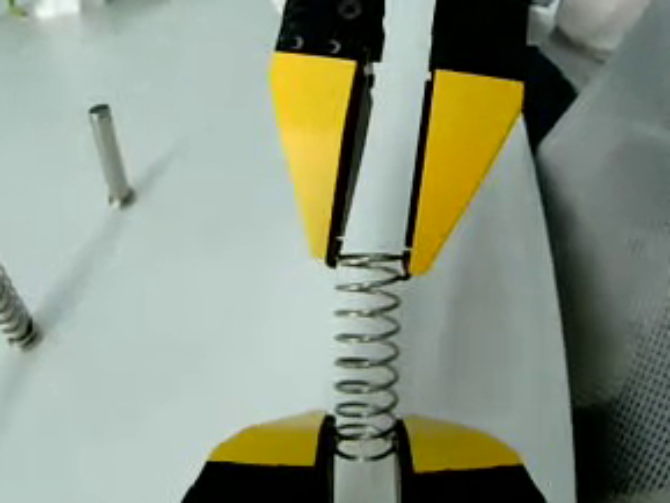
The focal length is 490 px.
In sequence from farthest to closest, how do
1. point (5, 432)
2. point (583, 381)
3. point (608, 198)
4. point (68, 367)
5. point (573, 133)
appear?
point (573, 133) → point (608, 198) → point (583, 381) → point (68, 367) → point (5, 432)

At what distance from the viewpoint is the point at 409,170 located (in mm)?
286

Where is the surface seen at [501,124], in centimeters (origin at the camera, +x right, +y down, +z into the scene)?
(3.6, -2.7, 10.1)

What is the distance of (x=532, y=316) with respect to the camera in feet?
0.674

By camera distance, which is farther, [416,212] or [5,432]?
[5,432]

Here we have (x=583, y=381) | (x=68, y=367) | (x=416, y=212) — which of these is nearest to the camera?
(x=416, y=212)

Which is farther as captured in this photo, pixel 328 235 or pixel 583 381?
pixel 583 381

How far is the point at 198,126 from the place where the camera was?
1.045ft

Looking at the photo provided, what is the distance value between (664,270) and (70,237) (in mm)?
292

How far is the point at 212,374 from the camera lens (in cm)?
18.4

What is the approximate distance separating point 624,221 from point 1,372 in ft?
0.979

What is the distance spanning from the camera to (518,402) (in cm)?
17.5

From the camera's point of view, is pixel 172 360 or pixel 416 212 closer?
pixel 416 212

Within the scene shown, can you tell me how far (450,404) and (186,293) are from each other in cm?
12.2

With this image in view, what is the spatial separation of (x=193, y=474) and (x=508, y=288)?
0.511 feet

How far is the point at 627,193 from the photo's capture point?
216 mm

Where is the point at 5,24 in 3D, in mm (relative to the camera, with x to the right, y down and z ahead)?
(-491, -319, 547)

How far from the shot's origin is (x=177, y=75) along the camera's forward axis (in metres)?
0.381

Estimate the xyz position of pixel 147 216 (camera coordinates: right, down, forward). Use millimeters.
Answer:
(-101, -17, 250)

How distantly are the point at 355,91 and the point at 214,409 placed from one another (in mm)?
126

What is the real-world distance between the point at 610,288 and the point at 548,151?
0.121m

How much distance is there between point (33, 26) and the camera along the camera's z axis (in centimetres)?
52.5

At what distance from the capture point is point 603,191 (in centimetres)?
23.2
